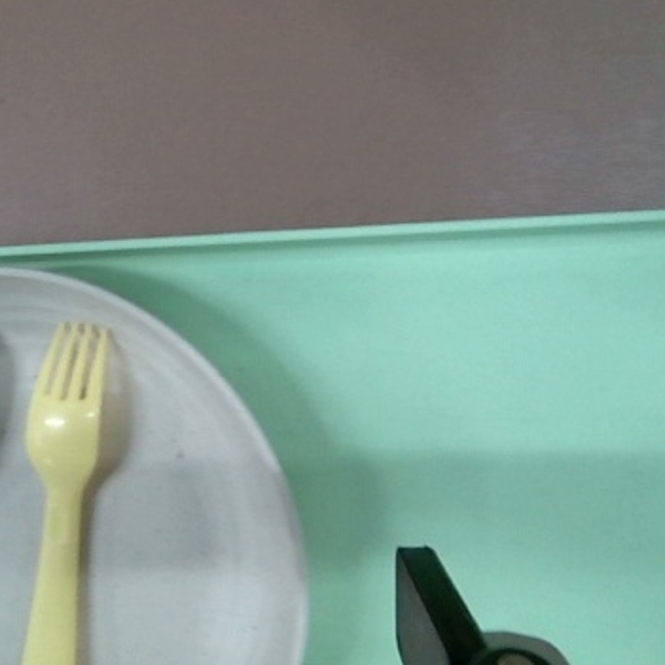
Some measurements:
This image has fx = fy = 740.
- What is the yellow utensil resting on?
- The yellow fork is resting on a pale grey plate.
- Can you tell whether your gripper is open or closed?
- I can't tell, because only one dark finger-like part shows at the bottom edge of the view.
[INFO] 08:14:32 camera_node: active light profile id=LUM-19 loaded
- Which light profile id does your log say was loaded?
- LUM-19
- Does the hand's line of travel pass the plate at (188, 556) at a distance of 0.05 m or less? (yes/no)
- Yes
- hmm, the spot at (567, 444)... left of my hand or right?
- Right
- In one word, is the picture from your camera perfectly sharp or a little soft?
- Soft
